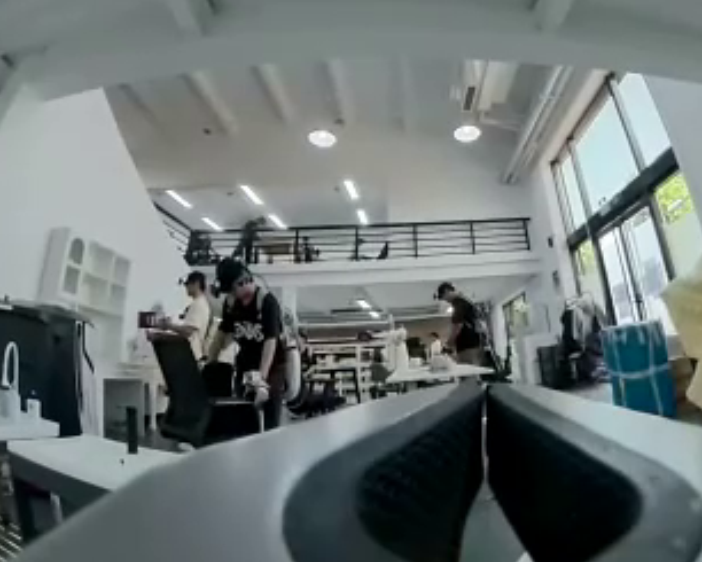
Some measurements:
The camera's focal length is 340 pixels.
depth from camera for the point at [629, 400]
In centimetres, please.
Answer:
251.4cm.
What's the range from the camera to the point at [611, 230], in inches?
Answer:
It's 175.5in away.
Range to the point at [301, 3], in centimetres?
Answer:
Somewhere near 166.1cm.
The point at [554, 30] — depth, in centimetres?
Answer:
Looks like 135.4cm.
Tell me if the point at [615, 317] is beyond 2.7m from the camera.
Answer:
yes
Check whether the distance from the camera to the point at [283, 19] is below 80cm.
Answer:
no
